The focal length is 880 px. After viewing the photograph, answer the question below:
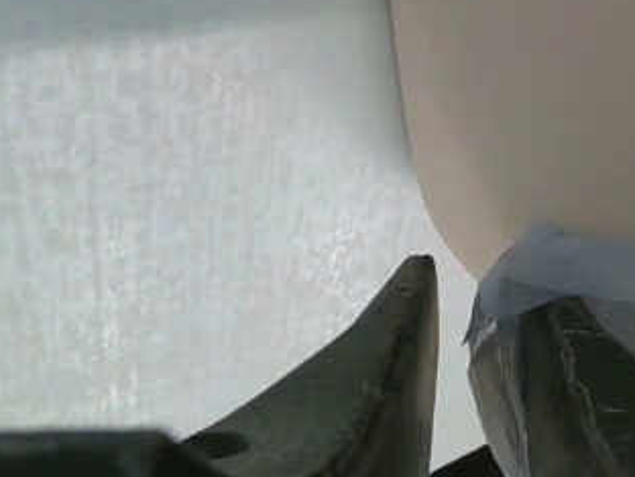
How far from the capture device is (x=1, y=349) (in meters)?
0.179

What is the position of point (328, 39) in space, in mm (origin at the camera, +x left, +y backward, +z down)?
(-2, -170, -38)

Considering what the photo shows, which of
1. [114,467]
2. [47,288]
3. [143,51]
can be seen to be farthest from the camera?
[47,288]

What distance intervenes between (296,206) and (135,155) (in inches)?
1.63

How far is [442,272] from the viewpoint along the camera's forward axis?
24.2 cm

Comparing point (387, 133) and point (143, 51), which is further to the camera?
point (387, 133)

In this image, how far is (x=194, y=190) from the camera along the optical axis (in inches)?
6.99

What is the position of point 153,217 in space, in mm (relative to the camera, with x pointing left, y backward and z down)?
(30, -176, -4)

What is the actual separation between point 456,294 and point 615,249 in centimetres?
12.4

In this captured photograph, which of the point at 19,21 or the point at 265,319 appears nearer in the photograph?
the point at 19,21

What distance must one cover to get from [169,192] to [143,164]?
1.0 centimetres

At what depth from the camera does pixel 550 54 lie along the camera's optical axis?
0.138 metres

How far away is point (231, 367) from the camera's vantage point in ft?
0.721

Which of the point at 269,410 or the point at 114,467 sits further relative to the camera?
the point at 269,410

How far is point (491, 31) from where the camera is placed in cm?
14.9

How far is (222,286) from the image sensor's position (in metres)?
0.200

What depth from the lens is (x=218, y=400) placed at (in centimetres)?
22.5

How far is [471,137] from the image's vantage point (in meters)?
0.167

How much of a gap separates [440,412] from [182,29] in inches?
7.24

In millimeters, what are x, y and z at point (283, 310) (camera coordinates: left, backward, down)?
(7, -216, 17)

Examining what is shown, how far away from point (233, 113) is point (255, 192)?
0.072ft

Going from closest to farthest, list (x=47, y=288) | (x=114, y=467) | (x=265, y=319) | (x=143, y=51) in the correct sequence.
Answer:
(x=114, y=467) → (x=143, y=51) → (x=47, y=288) → (x=265, y=319)

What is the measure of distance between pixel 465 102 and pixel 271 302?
0.241 feet
